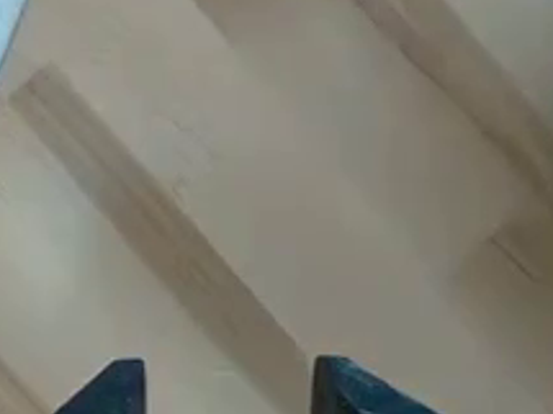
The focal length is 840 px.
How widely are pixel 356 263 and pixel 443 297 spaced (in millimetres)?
28

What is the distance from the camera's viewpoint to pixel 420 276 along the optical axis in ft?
0.870

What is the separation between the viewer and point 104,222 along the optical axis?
260mm

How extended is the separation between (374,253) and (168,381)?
0.246 ft

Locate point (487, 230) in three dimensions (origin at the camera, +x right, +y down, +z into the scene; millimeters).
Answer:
(63, 7, 266)

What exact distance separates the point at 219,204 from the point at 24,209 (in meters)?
0.061

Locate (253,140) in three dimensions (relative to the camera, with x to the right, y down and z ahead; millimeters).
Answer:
(-8, -20, 262)

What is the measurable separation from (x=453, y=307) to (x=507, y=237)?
2.6 centimetres

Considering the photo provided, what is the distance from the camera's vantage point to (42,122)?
10.16 inches

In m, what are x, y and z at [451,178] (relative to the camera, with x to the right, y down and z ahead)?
(0.052, -0.008, 0.265)

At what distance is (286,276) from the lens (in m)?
0.263

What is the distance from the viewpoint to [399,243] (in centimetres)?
26.5

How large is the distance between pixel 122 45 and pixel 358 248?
3.75 inches

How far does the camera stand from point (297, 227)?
0.263m

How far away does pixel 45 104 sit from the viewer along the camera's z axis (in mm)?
258

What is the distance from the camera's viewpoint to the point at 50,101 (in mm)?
258

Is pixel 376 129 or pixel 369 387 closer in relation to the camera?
pixel 369 387

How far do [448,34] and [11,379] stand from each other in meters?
0.171

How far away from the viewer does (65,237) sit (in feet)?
0.849
